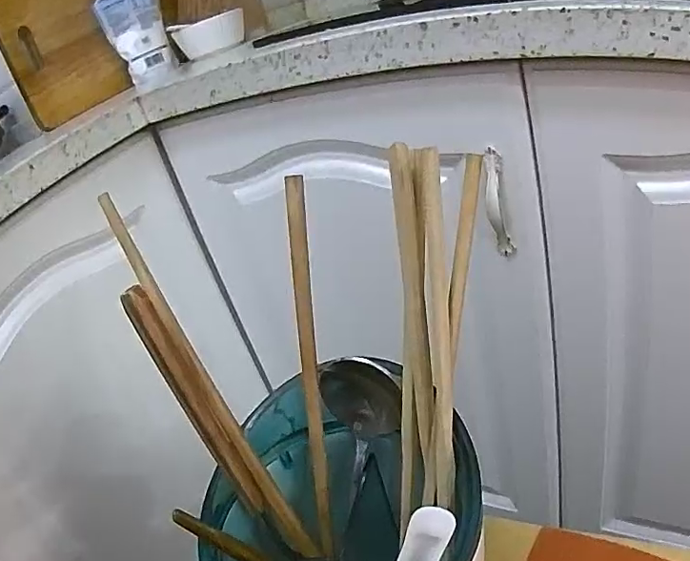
**Question:** Roughly how far is the speckled counter at pixel <663, 29> from the surface at <640, 216> in the actual scene? Report lengths in m.
**Answer:** 0.172

**Question:** what depth is the cutting board at pixel <63, 38> at
Report lengths in m.
**Answer:** 0.828

**Question:** How far is the surface at <385, 485> located from the cutting board at pixel <63, 38>? Report lengths in m.
**Answer:** 0.902

